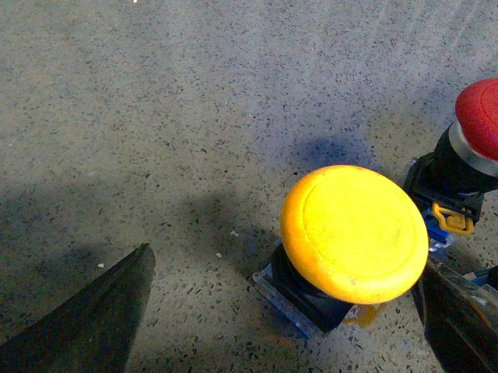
Prompt: Trading the positions of the yellow button located at [353, 231] and the red-capped button located at [476, 106], which of them, the red-capped button located at [476, 106] or the yellow button located at [353, 231], moves to the left?
Response: the red-capped button

Prompt: After turning the image 90 degrees clockwise, is the yellow button located at [353, 231] above or below the red-capped button located at [476, 106]?
Response: above

